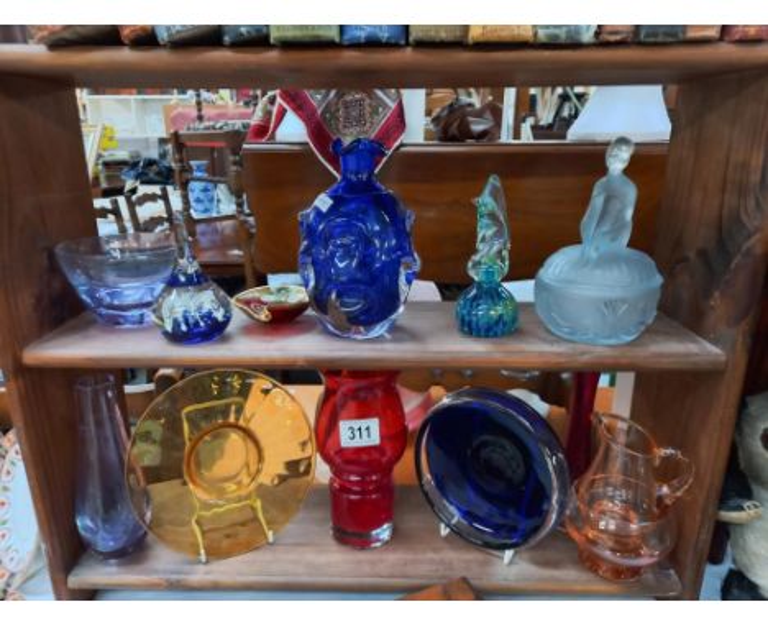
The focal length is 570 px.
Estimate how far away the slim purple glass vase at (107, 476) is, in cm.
77.5
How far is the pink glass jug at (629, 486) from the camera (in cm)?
75.0
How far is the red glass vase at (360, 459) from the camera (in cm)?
78.7
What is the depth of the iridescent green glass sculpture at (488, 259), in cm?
67.8
